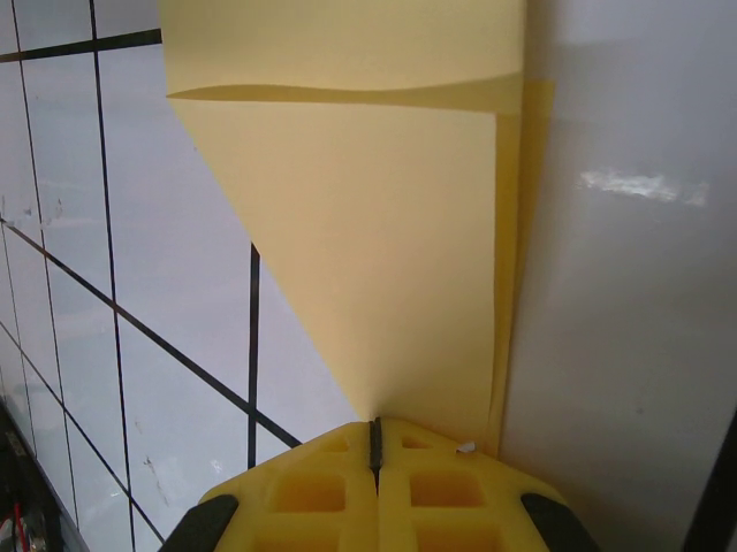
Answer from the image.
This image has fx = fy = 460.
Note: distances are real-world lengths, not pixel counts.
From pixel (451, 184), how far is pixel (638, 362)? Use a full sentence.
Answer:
The vector from pixel (451, 184) to pixel (638, 362) has a length of 3.6 centimeters.
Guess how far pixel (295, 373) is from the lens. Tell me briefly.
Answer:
Pixel (295, 373) is at a depth of 11.3 centimeters.
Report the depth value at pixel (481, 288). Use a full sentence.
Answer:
In this image, the depth of pixel (481, 288) is roughly 7.1 centimeters.
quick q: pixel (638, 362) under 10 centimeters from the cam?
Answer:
Yes.
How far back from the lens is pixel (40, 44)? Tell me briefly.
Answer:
The camera is separated from pixel (40, 44) by 19.9 centimeters.
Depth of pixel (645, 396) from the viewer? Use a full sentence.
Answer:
From where the picture was taken, pixel (645, 396) is about 6.1 centimeters away.
